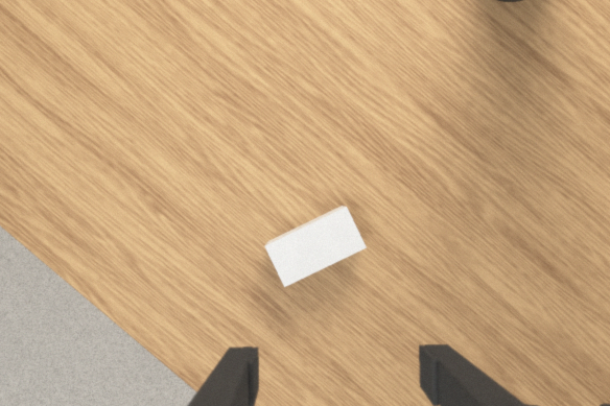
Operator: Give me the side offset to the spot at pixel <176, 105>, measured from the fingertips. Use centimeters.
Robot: 14.3 cm left
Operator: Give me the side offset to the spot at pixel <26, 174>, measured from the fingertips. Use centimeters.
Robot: 30.0 cm left
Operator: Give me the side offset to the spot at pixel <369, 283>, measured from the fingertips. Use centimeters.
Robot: 5.8 cm right
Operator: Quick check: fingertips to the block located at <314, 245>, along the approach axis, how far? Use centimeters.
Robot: 28.0 cm
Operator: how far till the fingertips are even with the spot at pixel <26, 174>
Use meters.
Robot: 0.321 m
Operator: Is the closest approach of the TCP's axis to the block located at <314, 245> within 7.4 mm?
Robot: No
